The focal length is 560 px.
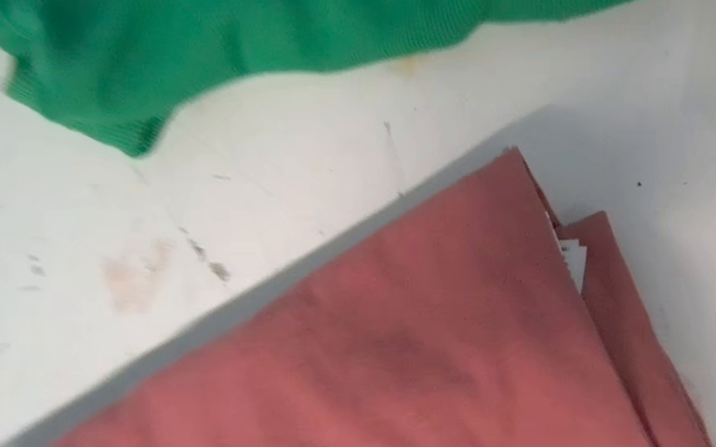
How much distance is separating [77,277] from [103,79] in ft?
0.24

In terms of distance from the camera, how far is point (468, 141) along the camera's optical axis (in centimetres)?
19.7

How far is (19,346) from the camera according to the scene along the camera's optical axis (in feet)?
0.84

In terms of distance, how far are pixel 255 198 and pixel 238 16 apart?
5.9cm

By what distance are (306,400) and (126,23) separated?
138mm

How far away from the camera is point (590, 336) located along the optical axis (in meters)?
0.14

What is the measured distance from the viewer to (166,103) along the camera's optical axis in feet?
0.74

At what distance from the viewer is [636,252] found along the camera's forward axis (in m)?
0.17

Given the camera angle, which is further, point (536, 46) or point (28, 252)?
point (28, 252)

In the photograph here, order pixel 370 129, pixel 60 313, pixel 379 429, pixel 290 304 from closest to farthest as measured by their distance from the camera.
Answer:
pixel 379 429
pixel 290 304
pixel 370 129
pixel 60 313

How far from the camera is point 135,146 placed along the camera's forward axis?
24.3 centimetres

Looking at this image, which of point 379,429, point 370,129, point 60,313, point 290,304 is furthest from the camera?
point 60,313

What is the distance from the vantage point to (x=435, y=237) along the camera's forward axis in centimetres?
17.2

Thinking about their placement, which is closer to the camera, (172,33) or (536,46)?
(536,46)

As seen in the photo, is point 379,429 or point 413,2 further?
point 413,2

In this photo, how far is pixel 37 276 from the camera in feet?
0.85

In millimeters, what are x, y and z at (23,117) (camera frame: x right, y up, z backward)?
(-131, 39, -276)

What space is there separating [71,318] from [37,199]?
0.162 feet

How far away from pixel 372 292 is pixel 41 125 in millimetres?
169

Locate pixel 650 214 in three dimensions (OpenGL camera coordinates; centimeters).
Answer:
(9.6, 0.3, -16.7)

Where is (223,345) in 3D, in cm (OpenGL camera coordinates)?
(-4.0, -3.7, -19.3)

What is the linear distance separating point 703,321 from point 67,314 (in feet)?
0.77

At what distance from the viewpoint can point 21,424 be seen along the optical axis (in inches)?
9.76
